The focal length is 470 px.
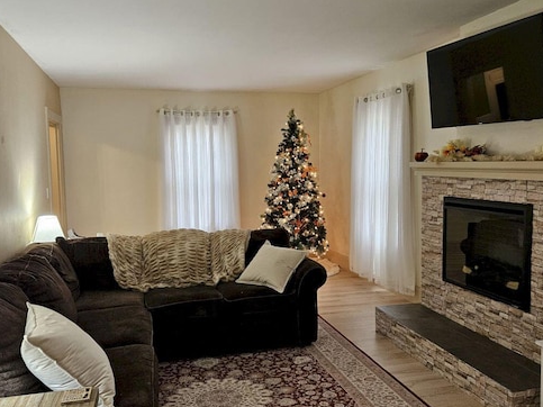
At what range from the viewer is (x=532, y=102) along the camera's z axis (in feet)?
9.96

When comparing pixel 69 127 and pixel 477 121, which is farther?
pixel 69 127

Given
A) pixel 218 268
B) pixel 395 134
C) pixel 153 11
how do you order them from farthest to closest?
pixel 395 134 > pixel 218 268 > pixel 153 11

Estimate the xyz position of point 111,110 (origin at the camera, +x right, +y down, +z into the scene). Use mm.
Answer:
(-2202, -1280, 6341)

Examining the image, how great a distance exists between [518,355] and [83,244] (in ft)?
11.2

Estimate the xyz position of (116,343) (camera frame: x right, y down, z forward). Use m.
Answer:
(-0.93, 0.84, 2.78)

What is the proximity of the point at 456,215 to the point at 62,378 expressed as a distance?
309 cm

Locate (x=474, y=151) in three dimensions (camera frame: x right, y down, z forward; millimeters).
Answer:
(1568, -405, 3633)

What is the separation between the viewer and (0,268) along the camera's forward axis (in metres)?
2.90

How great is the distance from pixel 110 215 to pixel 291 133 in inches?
109

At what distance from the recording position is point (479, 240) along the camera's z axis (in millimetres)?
3626

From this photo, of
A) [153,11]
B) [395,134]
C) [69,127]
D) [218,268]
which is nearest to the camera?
[153,11]

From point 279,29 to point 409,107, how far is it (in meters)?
1.95

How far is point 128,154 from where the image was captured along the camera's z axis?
6459mm

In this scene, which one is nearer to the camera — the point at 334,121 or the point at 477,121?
the point at 477,121

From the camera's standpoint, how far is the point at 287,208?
20.7 feet

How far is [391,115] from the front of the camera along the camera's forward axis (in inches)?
203

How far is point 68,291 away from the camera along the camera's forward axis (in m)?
3.09

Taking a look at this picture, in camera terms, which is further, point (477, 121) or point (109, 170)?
point (109, 170)

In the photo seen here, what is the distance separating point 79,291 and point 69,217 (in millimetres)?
2847

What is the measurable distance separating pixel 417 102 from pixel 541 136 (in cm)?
180

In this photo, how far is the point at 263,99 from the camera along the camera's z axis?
6.97m

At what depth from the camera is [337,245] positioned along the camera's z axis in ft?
22.5
